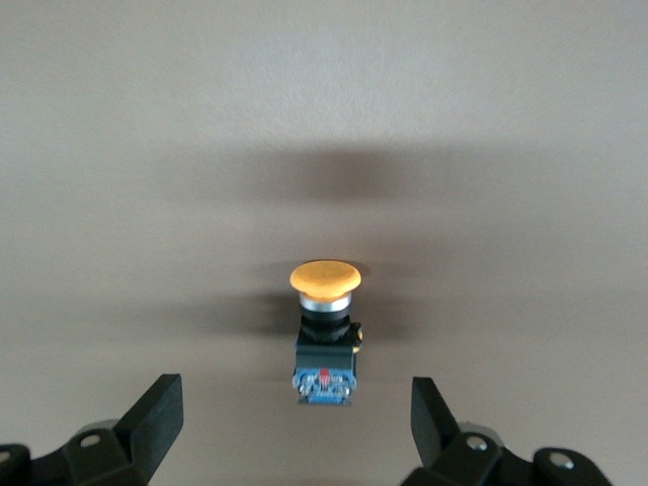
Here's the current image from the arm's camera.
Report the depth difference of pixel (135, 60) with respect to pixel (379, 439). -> -5.7 cm
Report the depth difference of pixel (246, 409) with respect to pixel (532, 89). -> 6.1 cm
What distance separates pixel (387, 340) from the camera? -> 24.7 cm
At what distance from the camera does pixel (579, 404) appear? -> 25.3 cm
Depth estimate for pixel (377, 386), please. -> 25.6 cm
